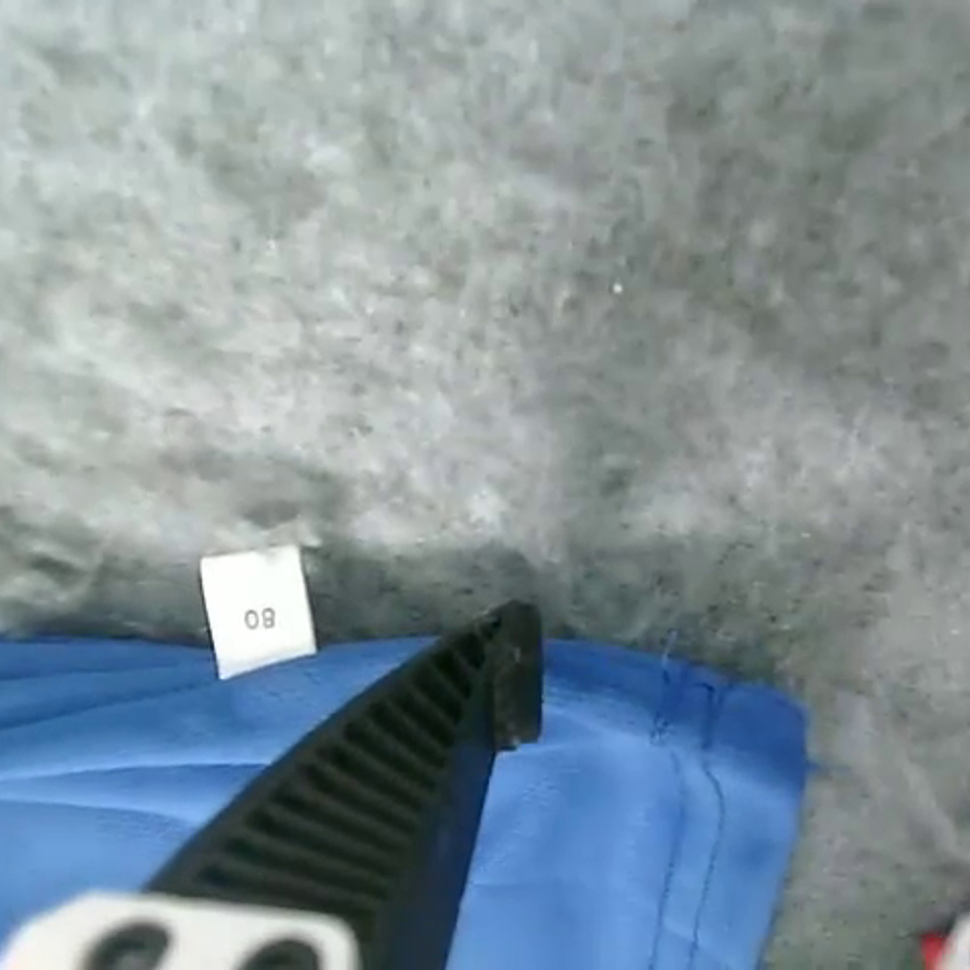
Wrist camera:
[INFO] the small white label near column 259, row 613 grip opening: 1.5 centimetres
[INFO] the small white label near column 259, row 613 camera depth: 13.7 centimetres
